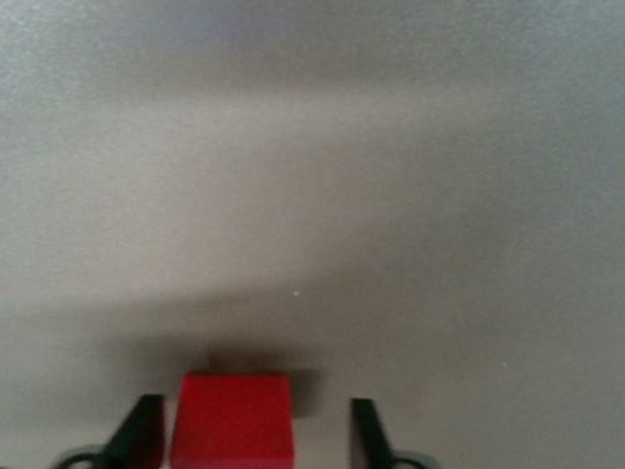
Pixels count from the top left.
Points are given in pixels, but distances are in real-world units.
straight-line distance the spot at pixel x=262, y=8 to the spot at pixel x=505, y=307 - 111 mm
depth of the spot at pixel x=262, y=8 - 116 mm
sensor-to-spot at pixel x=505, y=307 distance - 157 mm
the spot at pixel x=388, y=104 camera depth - 128 mm
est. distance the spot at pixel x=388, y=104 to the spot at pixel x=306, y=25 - 28 mm
